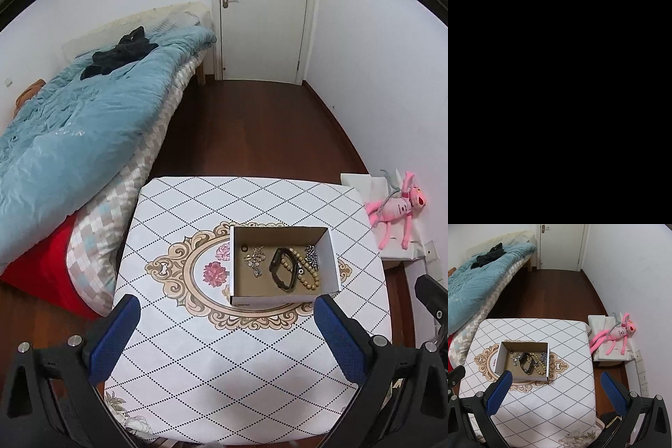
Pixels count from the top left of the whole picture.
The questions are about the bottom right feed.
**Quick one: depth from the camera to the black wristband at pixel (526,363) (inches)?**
14.8

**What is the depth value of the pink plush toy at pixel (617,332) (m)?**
0.743

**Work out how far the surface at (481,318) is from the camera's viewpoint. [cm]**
51.4

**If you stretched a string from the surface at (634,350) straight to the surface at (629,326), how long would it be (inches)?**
7.6

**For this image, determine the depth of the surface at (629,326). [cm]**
65.3

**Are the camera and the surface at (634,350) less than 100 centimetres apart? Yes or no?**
Yes.

